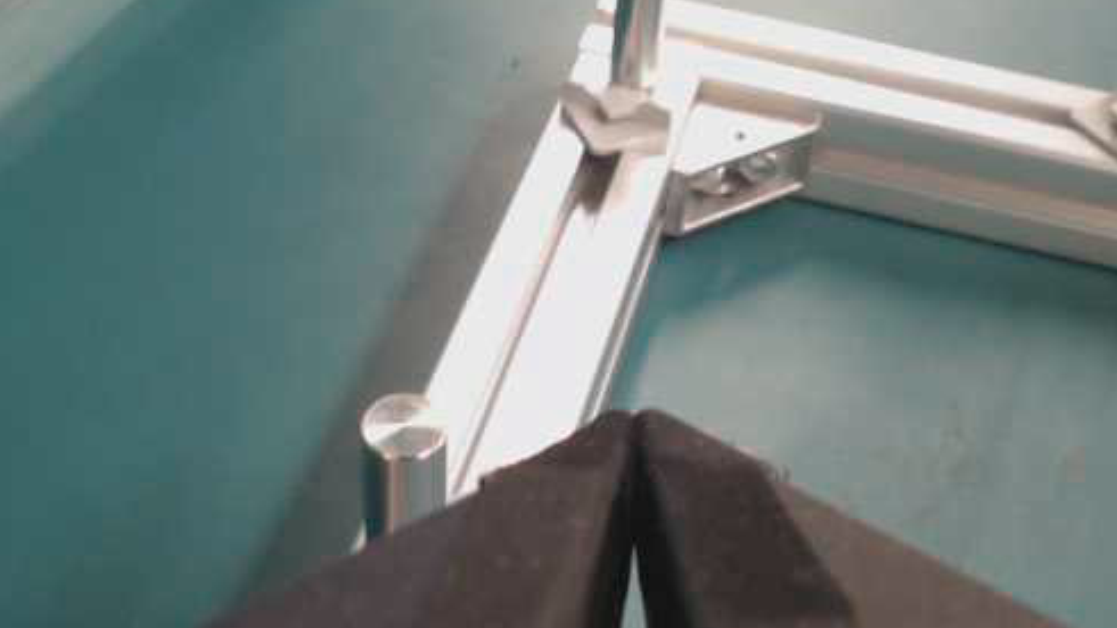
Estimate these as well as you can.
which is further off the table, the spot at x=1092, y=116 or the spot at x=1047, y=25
spot at x=1092, y=116

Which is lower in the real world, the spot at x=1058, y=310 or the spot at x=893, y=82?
spot at x=1058, y=310

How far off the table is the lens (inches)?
8.9

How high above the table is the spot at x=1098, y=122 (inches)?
1.1

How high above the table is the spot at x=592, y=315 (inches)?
1.0

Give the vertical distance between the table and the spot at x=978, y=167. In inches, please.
0.7

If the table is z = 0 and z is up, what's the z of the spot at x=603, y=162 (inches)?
0.9

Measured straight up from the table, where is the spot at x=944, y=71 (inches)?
1.1

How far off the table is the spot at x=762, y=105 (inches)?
0.8

